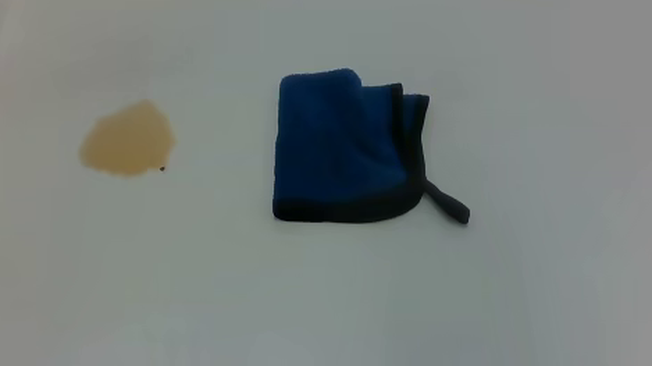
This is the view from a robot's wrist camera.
Q: How wide is the stain from the gripper's point of view? Roughly is fine.
A: Approximately 7 cm
Q: What is the depth value of the rag? Roughly is fine.
A: Approximately 59 cm
